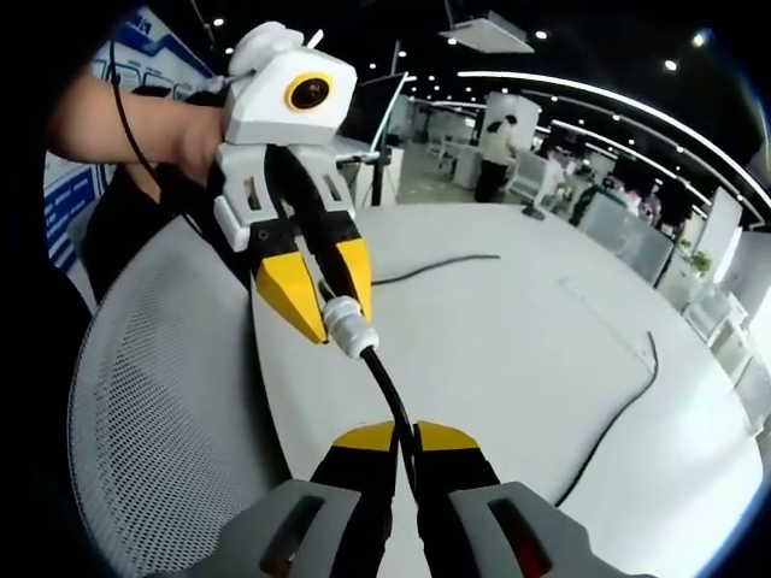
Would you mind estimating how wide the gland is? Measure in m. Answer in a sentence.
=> The breadth of the gland is about 0.020 m.
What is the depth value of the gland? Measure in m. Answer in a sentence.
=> The estimated depth of the gland from the camera is 0.118 m.
